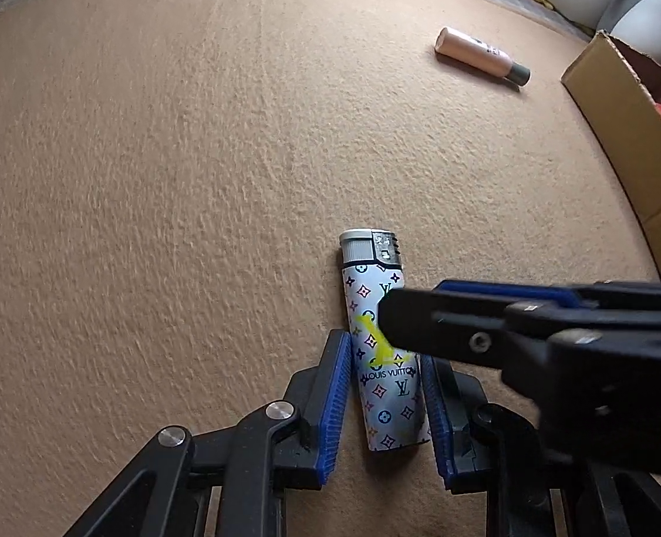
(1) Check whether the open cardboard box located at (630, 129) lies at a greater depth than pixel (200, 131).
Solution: Yes.
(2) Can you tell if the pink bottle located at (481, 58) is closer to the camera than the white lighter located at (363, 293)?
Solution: No.
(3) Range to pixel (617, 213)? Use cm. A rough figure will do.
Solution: 20 centimeters.
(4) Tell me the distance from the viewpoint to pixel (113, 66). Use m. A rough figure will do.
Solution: 0.16 meters.
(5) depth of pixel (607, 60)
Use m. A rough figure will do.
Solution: 0.20 meters.
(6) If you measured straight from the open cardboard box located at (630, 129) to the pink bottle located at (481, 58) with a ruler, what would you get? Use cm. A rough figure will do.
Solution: 14 centimeters.
